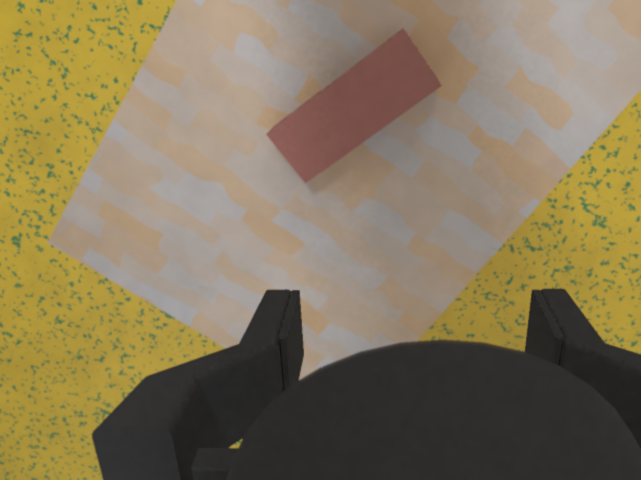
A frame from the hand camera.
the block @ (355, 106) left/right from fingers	Left by 0.026 m.
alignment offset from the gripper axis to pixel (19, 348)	Left by 0.307 m / down by 0.181 m.
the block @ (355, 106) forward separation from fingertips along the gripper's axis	0.217 m.
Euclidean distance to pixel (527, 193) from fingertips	0.261 m.
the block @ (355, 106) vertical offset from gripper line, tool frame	Up by 0.023 m.
